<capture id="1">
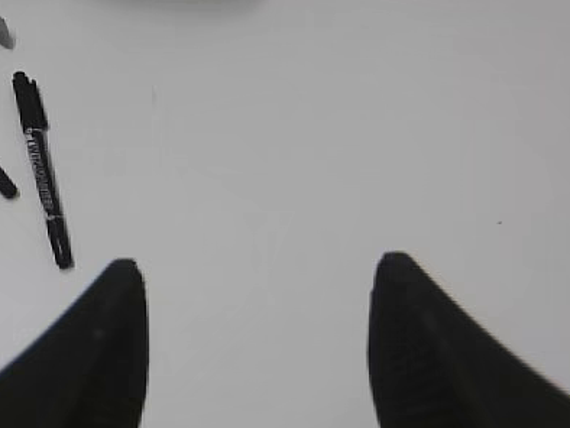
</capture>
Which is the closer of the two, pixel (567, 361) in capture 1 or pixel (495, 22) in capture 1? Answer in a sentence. Pixel (567, 361) in capture 1 is closest.
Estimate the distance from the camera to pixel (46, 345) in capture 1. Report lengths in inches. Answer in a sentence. It's 3.6 inches away.
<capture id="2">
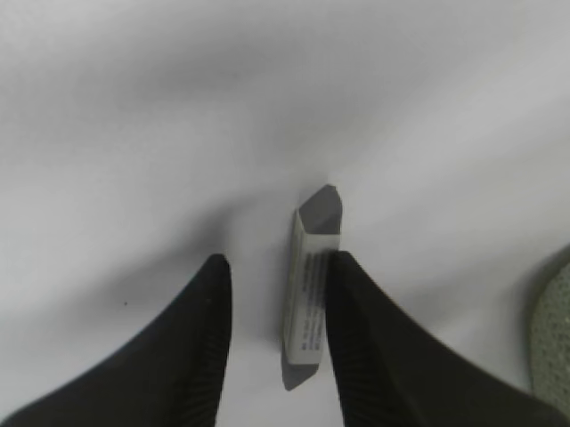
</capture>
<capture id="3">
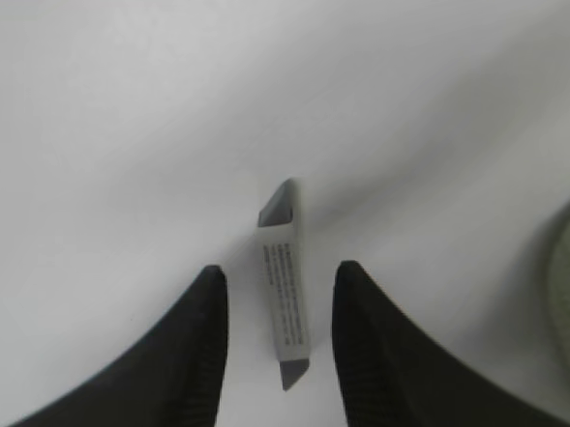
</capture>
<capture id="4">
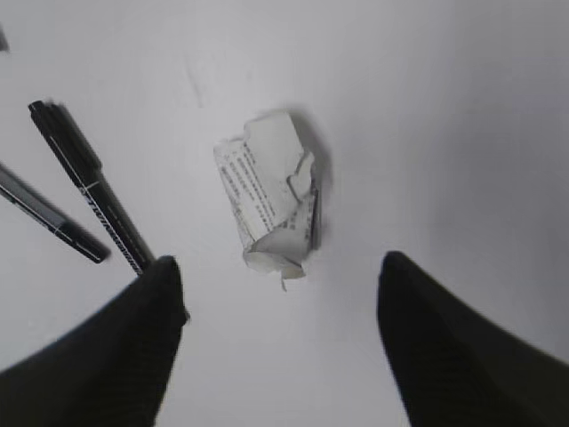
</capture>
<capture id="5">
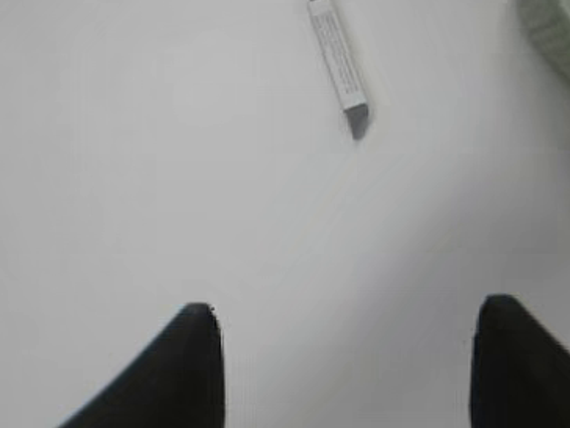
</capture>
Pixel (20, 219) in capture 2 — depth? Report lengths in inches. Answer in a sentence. Its depth is about 4.4 inches.
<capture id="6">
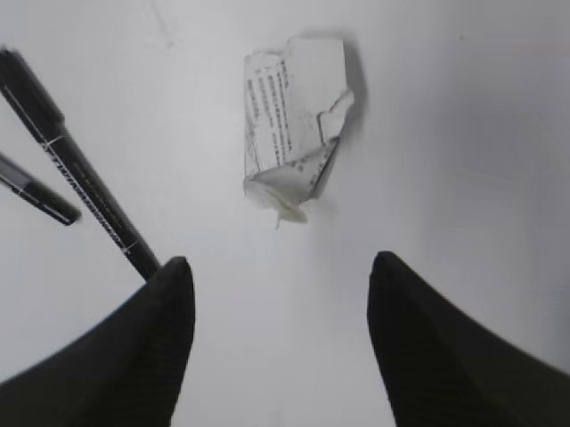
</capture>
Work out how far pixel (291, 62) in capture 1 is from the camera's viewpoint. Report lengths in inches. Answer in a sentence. Its depth is about 18.3 inches.
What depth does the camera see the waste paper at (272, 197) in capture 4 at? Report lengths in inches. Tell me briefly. Maybe 8.7 inches.
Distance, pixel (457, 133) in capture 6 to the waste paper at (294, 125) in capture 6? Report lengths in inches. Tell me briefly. Around 3.0 inches, point to point.
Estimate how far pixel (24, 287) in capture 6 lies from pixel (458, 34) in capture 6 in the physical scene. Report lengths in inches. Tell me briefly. Close to 10.1 inches.
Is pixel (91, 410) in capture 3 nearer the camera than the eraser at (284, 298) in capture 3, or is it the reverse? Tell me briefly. Pixel (91, 410) in capture 3, it seems.
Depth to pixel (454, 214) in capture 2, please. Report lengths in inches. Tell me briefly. Depth: 4.9 inches.
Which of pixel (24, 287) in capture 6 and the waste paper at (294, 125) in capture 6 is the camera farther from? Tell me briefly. Pixel (24, 287) in capture 6, by depth.
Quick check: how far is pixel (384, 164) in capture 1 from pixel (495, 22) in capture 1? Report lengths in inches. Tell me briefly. approx 6.4 inches
